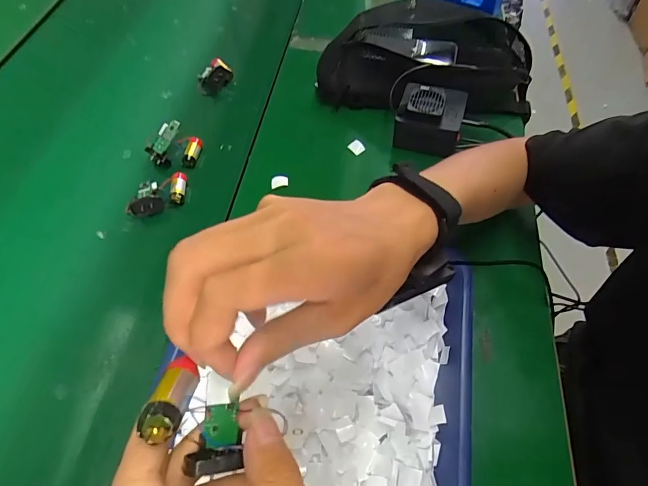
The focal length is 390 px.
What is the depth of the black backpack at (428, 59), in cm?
52.7
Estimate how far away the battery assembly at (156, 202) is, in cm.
44.9
